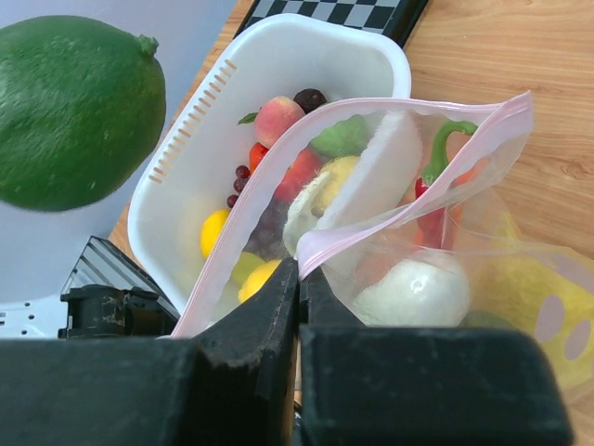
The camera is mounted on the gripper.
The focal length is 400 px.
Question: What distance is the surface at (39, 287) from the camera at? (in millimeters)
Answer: I'd say 789 mm.

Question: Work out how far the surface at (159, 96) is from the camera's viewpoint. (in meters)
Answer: Close to 0.147 m.

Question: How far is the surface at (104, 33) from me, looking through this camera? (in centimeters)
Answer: I'd say 13.6 cm.

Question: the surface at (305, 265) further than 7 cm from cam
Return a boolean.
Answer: true

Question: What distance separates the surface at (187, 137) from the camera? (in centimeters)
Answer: Close to 52.0 cm.

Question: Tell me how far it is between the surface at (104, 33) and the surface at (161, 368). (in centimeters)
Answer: Looks like 13.9 cm.

